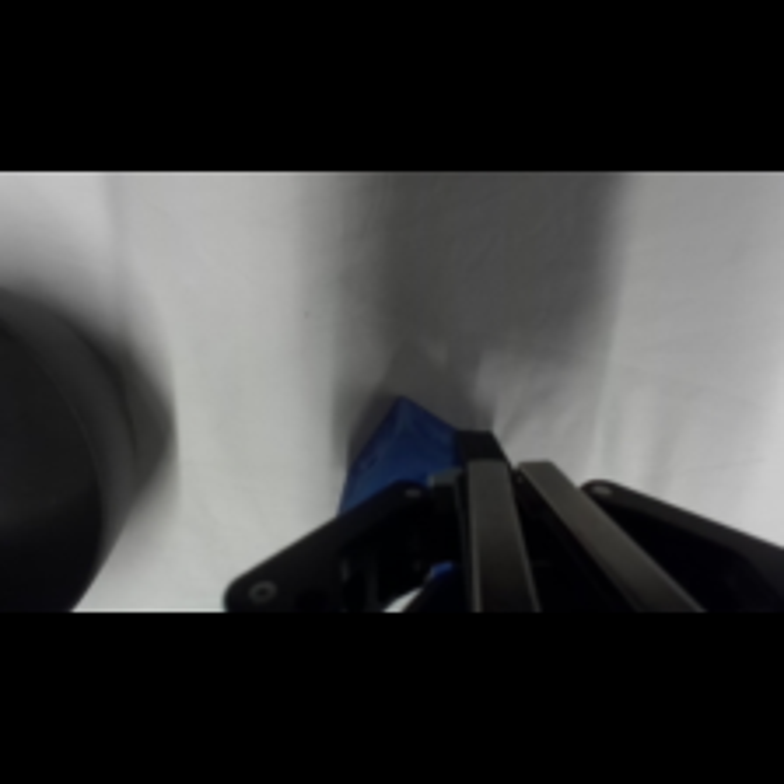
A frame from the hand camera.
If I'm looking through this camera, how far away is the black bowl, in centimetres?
22.2 cm
